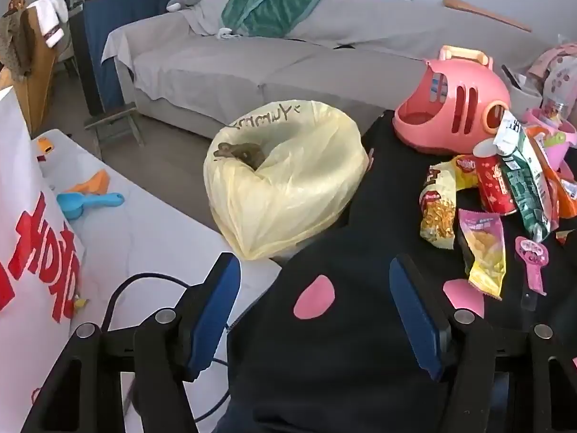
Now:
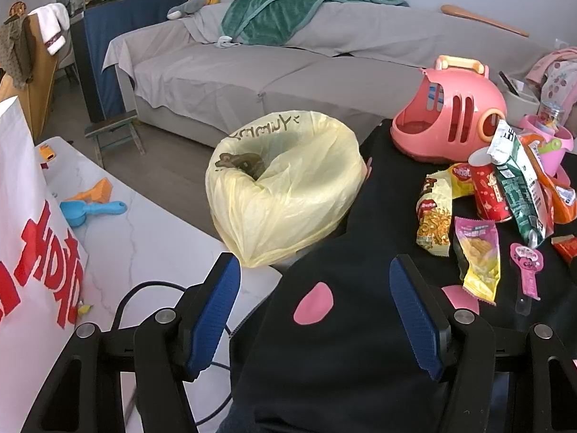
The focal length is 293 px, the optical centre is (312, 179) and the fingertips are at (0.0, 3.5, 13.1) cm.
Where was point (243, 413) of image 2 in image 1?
[242, 411]
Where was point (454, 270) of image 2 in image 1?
[459, 263]
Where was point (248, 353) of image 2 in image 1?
[247, 349]
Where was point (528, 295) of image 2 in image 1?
[534, 290]
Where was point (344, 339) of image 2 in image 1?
[346, 335]
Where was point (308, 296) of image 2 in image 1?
[308, 289]
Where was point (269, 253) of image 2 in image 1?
[269, 245]
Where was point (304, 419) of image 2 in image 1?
[304, 418]
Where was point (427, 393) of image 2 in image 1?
[432, 390]
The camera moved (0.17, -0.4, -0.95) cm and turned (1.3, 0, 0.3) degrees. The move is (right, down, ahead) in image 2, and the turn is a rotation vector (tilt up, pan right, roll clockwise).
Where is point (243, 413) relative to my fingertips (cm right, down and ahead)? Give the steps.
Same point in image 1: (242, 411)
Lens distortion: too large to triangulate
Depth by eye ~ 17.6 cm
Right of the camera ~ -5.7 cm
Down from the camera ~ 19.0 cm
Offset = (right, down, depth) - fingertips = (-5.7, 19.0, 17.6) - (0.0, 3.5, 13.1) = (-5.7, 15.5, 4.5) cm
Would the fingertips close on that exact spot? no
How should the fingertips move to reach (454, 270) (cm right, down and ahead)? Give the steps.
Same point in image 1: (459, 263)
Lens distortion: too large to triangulate
Depth by eye ~ 28.7 cm
Right of the camera ~ 15.8 cm
Down from the camera ~ 10.1 cm
Offset = (right, down, depth) - fingertips = (15.8, 10.1, 28.7) - (0.0, 3.5, 13.1) = (15.8, 6.6, 15.6) cm
Would the fingertips close on that exact spot? no
